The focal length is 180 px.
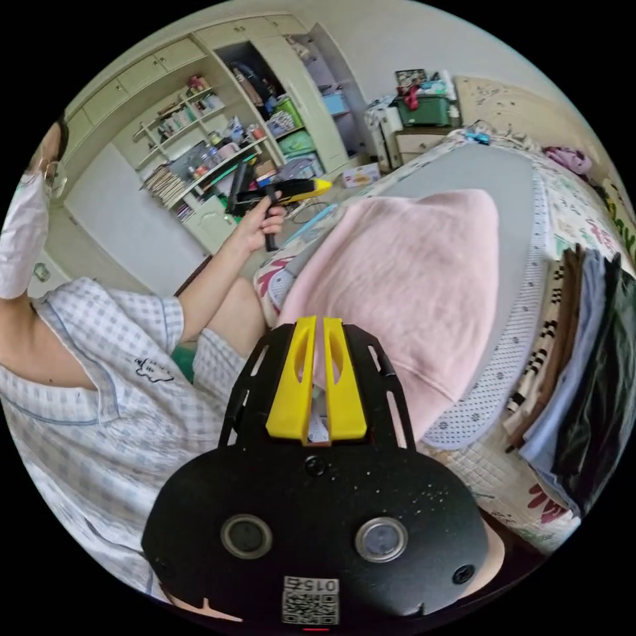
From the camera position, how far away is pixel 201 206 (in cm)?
155.7

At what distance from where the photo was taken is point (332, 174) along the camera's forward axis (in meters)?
2.190

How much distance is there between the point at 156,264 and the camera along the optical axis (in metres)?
1.929

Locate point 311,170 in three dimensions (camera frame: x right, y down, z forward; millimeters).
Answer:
(-62, -2107, 2095)

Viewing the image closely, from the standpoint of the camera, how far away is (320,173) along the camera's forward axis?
2178 millimetres

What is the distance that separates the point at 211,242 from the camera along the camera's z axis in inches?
72.70

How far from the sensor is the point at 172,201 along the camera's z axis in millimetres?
1304

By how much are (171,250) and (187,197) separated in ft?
2.965

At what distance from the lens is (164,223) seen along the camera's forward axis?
173.0 centimetres

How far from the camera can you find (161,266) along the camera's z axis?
78.62 inches

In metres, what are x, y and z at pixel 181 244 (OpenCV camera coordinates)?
(-1.851, -1.070, 2.034)

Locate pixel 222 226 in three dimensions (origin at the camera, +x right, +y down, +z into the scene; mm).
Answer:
(-1085, -1097, 1827)

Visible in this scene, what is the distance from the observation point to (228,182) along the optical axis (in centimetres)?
175.5
